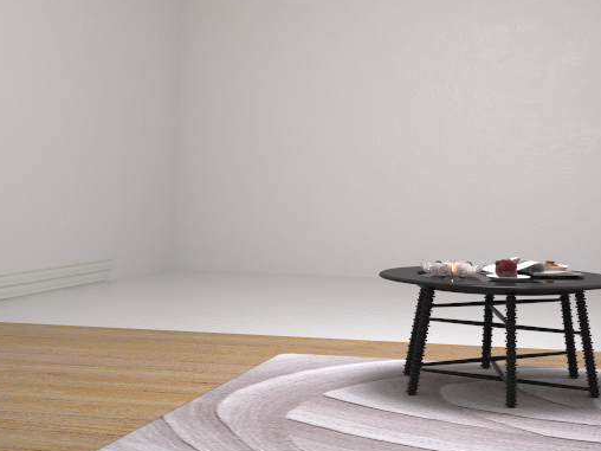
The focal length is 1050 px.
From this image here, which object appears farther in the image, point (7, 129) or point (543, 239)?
point (543, 239)

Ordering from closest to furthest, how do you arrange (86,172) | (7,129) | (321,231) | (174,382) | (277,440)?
(277,440) < (174,382) < (7,129) < (86,172) < (321,231)

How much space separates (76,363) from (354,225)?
4758 millimetres

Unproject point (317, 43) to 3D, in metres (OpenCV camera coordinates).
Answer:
(0.15, -1.59, 9.12)

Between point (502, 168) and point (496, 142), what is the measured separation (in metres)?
0.23

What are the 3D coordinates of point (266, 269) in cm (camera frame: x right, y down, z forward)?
(-28, 38, 931)

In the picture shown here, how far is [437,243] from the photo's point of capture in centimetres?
889

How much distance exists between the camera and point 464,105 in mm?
8795

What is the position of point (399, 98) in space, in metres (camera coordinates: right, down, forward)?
(0.84, -1.09, 8.94)

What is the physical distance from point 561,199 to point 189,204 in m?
3.26

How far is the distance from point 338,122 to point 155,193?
5.44 feet

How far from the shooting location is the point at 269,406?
3.68 metres

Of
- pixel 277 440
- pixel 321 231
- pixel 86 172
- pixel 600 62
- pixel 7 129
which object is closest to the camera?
pixel 277 440

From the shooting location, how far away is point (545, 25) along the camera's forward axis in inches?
338

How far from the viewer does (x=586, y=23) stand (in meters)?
8.49

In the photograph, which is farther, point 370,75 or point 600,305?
point 370,75

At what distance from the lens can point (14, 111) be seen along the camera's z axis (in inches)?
273

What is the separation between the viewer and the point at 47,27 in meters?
7.25

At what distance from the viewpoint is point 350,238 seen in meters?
9.10

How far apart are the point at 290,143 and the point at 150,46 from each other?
1.43 metres

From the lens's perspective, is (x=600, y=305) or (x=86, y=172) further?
(x=86, y=172)

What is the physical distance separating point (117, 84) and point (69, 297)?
6.36 feet

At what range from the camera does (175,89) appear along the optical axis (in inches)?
369
